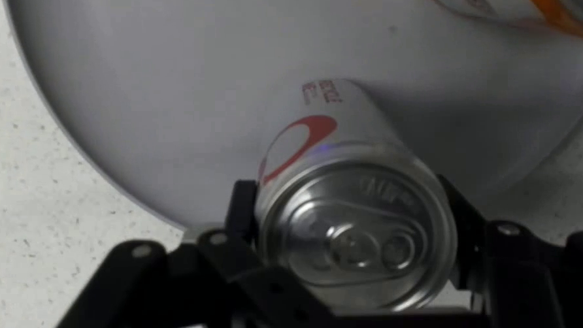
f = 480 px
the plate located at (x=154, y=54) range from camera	219 millimeters.
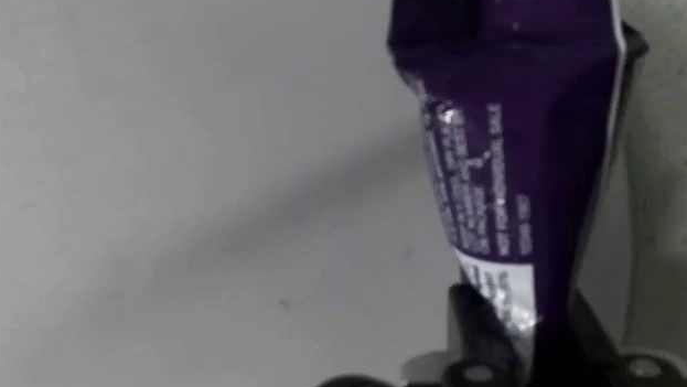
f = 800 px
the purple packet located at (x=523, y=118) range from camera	121 millimeters.
